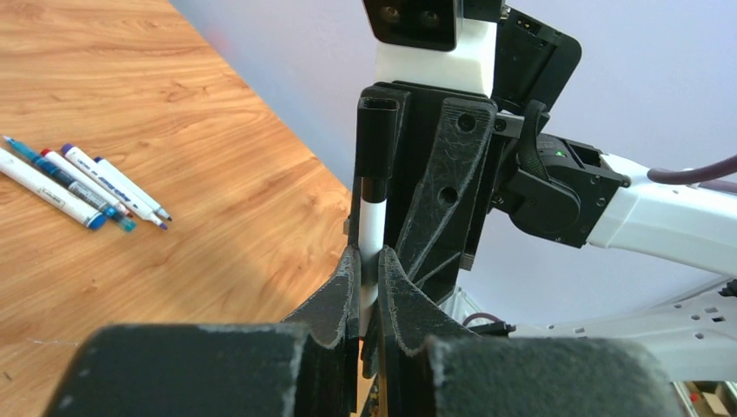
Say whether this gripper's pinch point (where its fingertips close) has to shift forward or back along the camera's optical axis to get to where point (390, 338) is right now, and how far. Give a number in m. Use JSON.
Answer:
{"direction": "back", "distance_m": 0.082}

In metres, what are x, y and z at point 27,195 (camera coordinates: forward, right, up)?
(0.296, -0.277, 0.013)

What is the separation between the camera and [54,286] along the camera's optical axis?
0.896 feet

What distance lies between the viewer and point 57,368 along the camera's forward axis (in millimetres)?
247

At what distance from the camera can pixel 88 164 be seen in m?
0.336

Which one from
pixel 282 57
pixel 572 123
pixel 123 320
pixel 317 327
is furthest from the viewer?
pixel 282 57

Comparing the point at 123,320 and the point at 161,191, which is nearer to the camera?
the point at 123,320

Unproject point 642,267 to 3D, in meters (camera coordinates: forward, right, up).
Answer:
(0.612, 0.440, -0.091)

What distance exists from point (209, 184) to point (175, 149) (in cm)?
5.6

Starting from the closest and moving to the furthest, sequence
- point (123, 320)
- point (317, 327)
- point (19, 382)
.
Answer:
point (317, 327), point (19, 382), point (123, 320)

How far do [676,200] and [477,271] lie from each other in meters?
0.473

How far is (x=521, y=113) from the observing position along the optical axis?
24.0 cm

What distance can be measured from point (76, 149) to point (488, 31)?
36.2 cm

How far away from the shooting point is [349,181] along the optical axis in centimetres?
69.6

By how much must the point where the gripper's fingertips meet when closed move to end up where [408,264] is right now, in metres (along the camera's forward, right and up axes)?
(0.009, 0.016, -0.005)

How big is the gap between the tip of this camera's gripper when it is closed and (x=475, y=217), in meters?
0.075

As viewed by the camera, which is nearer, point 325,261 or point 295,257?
point 295,257

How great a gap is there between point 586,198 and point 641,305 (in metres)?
0.523

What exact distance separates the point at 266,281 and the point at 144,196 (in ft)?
0.482

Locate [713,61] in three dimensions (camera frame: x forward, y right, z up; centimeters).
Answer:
(47.8, 43.4, 19.4)

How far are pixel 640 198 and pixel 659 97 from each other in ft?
1.201

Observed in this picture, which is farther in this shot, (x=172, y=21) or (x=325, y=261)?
(x=172, y=21)

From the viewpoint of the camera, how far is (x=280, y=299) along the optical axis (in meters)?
0.410

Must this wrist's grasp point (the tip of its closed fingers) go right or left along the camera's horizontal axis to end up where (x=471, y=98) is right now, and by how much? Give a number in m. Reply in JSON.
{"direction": "right", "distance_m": 0.045}

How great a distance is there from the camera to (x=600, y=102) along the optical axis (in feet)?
1.756

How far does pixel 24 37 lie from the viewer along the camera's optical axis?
0.383 meters

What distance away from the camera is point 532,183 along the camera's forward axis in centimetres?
23.9
